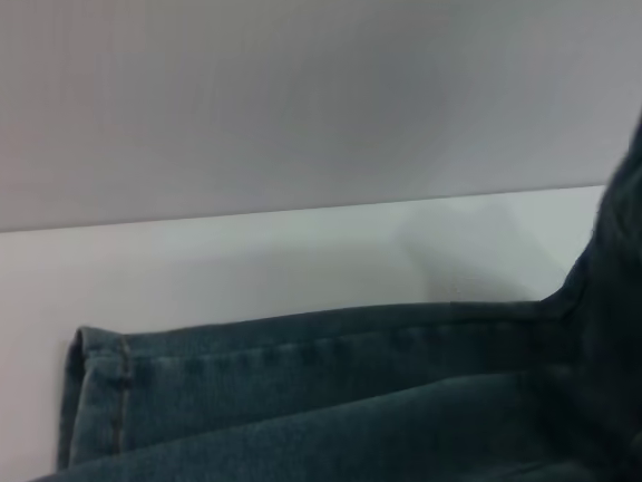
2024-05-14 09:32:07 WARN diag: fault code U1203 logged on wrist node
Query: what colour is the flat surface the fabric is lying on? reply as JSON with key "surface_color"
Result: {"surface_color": "white"}
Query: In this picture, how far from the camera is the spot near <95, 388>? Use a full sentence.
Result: In camera coordinates, the spot near <95, 388> has a depth of 10.0in.
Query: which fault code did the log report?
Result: U1203
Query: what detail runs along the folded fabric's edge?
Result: a line of stitching
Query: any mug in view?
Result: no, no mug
